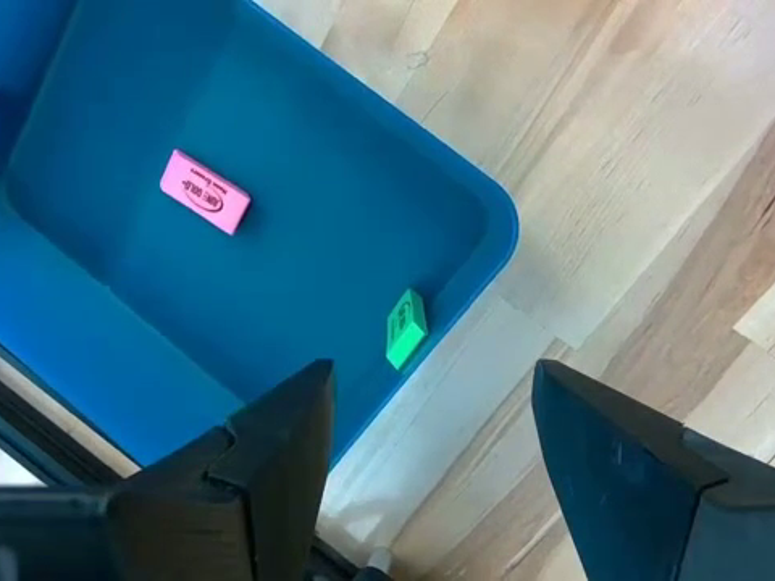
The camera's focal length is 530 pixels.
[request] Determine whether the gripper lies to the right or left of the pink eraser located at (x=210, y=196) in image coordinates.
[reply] right
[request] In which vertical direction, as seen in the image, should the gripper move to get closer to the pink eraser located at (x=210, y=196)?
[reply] up
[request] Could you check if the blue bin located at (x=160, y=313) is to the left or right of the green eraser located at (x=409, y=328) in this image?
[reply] left
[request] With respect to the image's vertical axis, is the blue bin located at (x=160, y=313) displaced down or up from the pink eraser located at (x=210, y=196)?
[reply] down
